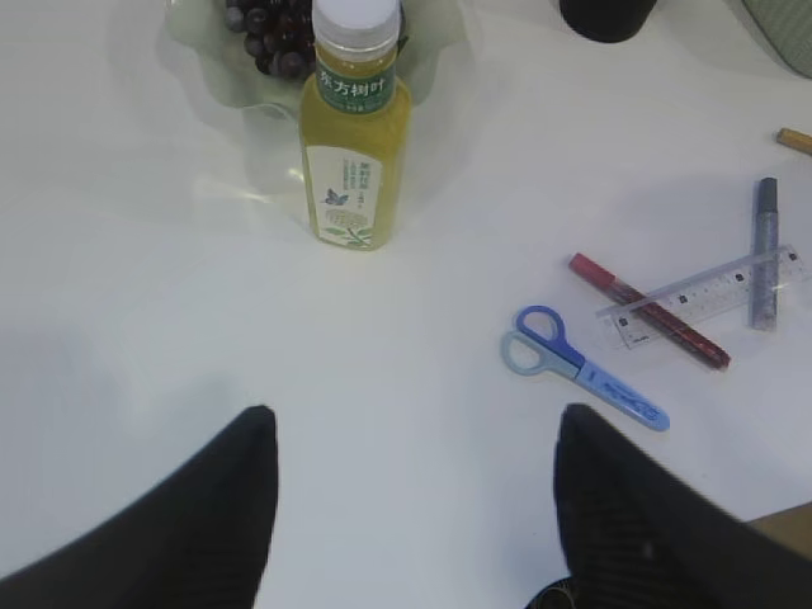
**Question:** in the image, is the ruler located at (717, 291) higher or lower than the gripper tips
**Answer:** higher

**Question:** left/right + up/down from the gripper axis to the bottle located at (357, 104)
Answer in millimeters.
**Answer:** 29 millimeters to the left, 44 millimeters up

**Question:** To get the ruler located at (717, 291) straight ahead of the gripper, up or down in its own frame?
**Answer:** down

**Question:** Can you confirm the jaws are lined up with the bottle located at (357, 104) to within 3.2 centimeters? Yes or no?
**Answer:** no

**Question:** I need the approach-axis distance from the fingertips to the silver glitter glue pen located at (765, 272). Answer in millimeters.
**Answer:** about 340 millimeters

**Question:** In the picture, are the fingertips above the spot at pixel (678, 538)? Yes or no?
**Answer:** yes

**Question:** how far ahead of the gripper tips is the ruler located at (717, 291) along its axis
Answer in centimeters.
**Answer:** about 33 centimeters

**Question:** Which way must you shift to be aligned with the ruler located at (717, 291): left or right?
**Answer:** right

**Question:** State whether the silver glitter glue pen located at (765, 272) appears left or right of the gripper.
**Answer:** right

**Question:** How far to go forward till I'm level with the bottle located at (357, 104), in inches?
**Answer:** about 9 inches

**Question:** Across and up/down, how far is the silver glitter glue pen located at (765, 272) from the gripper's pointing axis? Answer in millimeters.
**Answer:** 261 millimeters to the right, 87 millimeters down

